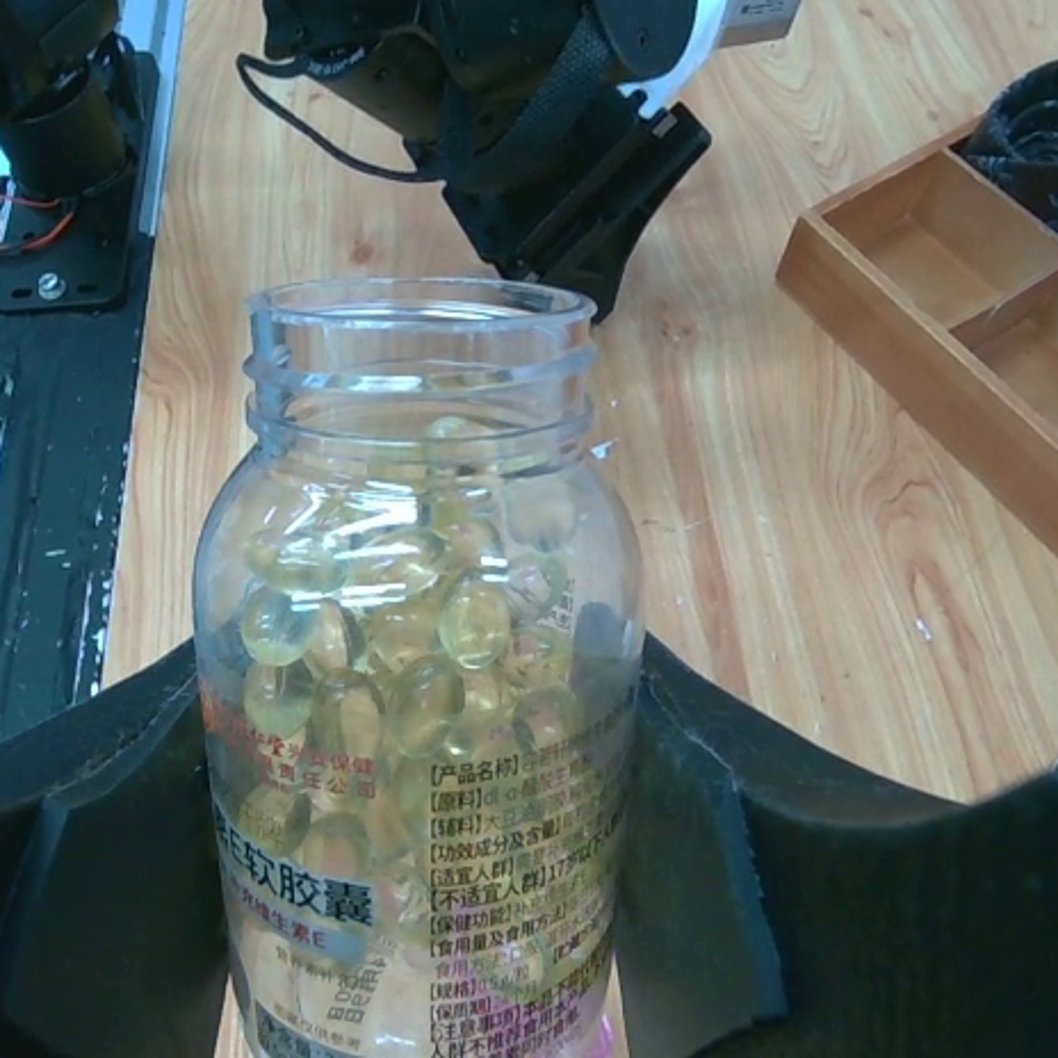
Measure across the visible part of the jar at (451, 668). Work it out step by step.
Real size: about 4.7 cm
Opposite edges: (199, 668), (637, 668)
Apparent size = 637 - 199 = 438 px
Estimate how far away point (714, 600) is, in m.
0.384
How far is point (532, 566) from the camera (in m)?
0.085
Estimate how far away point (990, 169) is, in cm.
41.9
